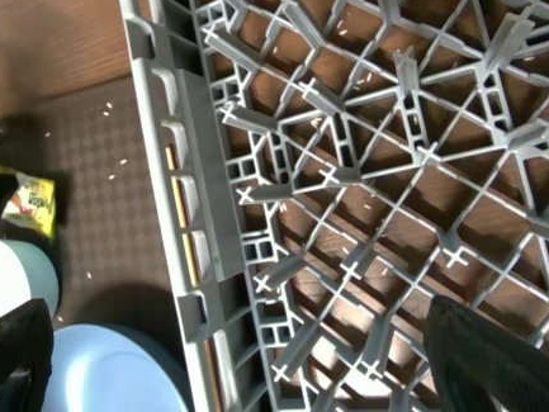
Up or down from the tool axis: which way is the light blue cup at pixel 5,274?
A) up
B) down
B) down
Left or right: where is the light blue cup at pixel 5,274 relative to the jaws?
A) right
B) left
B) left
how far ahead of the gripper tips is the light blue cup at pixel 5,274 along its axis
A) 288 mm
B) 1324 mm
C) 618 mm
A) 288 mm
